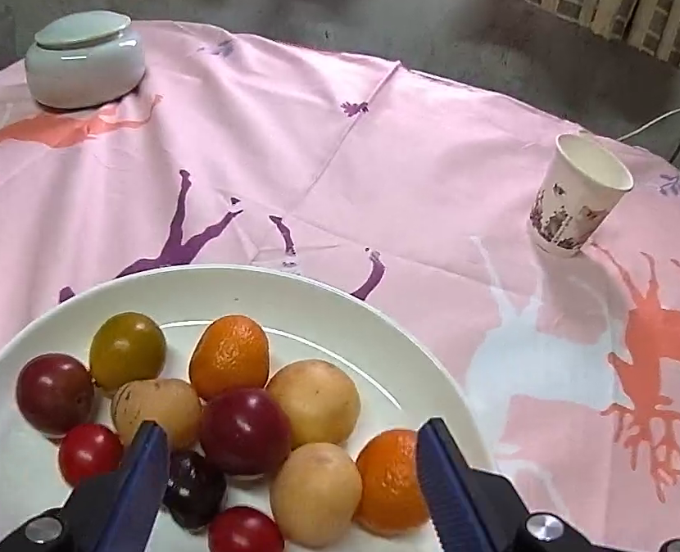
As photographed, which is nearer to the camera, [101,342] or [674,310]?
[101,342]

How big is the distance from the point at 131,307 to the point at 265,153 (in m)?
0.221

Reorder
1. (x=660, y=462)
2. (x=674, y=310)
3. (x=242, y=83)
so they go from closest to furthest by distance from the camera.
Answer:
(x=660, y=462) → (x=674, y=310) → (x=242, y=83)

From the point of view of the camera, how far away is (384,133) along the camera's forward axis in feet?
1.563

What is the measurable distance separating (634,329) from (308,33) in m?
0.977

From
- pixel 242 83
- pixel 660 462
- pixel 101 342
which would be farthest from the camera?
pixel 242 83

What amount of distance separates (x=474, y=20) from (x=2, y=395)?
3.448ft

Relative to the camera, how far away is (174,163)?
38.6 cm

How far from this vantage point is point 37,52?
423 mm

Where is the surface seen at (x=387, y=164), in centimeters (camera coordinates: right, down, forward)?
(4.4, -10.0, 44.3)

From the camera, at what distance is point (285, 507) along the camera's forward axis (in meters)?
0.183

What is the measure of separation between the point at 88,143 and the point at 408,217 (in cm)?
28.3

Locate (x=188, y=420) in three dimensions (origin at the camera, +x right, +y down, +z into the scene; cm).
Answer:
(-6.4, 6.2, 20.2)

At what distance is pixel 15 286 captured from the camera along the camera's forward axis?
280 millimetres

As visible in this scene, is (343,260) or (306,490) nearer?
(306,490)

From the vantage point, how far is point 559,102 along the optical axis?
0.986 m

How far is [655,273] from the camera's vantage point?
0.382 metres

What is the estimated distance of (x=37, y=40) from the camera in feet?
1.382

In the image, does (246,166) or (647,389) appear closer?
(647,389)

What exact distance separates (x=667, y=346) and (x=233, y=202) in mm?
347

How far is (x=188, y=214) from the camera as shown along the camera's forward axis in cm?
34.8

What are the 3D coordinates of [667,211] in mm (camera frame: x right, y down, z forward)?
(359, -74, 464)

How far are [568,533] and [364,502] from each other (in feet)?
0.430
